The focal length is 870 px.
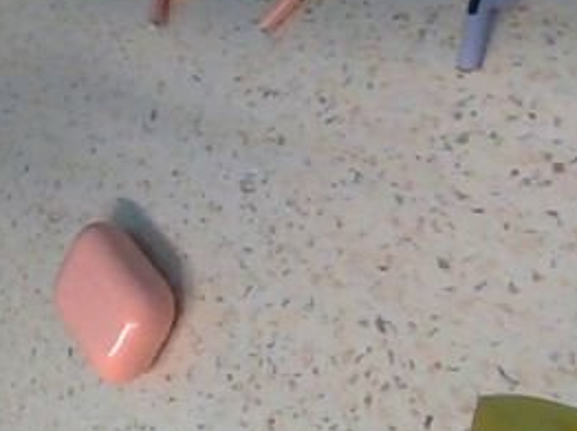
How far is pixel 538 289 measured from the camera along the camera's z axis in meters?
0.229

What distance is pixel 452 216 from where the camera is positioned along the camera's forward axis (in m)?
0.248

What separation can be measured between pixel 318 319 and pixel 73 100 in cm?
17.5

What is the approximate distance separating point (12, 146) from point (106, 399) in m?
0.147

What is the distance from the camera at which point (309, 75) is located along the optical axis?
29.0cm

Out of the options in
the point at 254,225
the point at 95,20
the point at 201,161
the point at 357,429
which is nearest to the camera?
the point at 357,429

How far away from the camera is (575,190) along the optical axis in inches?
8.88

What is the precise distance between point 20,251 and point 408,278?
213 mm

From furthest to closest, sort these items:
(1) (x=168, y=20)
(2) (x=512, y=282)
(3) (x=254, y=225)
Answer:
(1) (x=168, y=20) > (3) (x=254, y=225) > (2) (x=512, y=282)

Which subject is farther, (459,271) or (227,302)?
(227,302)

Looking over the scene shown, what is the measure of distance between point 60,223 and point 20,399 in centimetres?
7.9

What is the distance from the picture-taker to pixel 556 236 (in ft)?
0.747

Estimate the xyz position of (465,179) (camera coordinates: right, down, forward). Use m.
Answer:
(0.048, -0.011, 0.247)

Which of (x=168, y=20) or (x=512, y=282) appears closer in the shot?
(x=512, y=282)

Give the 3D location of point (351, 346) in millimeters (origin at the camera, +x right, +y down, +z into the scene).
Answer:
(18, 38, 265)

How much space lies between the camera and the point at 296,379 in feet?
0.909

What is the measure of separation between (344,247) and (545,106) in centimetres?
7.3

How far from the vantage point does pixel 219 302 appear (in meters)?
0.304

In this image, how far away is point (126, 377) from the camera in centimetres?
31.4

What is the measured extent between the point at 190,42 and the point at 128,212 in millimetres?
73

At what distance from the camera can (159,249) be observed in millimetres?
330

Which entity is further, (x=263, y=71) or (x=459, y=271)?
(x=263, y=71)

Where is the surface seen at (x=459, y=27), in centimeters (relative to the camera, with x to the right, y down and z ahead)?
(4.9, -5.5, 25.4)
